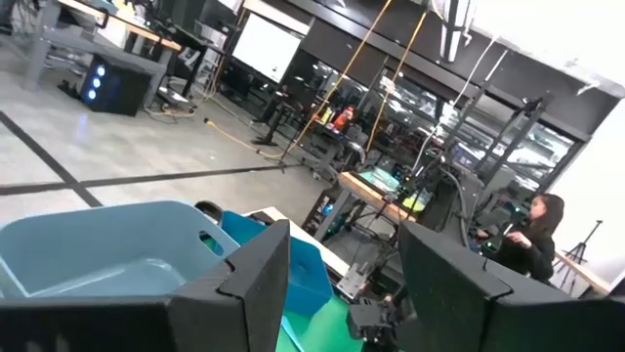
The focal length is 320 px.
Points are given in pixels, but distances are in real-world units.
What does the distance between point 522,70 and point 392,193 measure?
333.7 cm

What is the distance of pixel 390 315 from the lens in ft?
1.713

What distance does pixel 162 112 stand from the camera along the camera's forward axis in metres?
3.665

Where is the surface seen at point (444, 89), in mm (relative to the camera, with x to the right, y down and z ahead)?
(1809, -1253, 4415)

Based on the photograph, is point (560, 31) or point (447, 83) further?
point (447, 83)

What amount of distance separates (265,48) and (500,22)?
335.4 centimetres

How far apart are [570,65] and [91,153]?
5.158 meters

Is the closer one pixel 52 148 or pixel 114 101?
pixel 52 148

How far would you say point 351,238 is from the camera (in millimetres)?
2891

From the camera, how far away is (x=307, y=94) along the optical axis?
3967 mm

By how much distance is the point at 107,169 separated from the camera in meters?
2.180

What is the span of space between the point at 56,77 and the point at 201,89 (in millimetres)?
2132

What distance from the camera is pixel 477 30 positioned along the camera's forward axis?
166.98 inches

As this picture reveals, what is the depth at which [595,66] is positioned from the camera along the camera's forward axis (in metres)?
3.639

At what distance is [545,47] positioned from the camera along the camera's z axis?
3805mm

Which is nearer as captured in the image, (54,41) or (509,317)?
(509,317)

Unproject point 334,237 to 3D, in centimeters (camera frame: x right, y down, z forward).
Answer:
(16.0, 49.6, 271.0)
